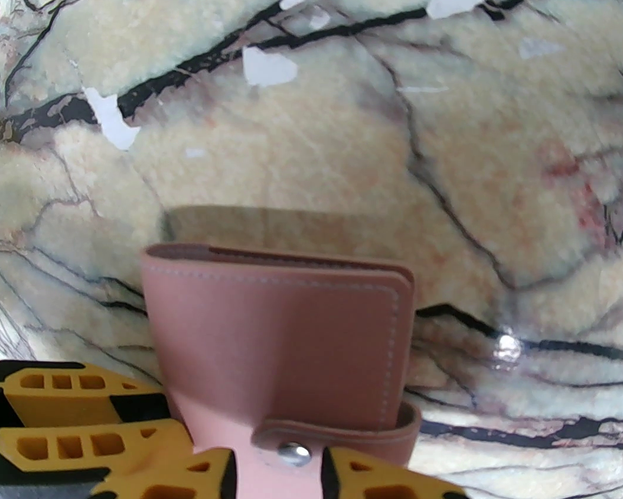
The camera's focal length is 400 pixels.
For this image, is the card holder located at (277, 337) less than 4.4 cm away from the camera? no
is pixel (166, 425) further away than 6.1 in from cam no
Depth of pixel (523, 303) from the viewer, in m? Around 0.092 m.
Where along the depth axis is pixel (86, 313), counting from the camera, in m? Roughly 0.142 m.
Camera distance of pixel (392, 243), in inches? Roughly 3.9 in from the viewpoint.
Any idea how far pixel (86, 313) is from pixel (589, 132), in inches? About 7.2 in, straight-line.
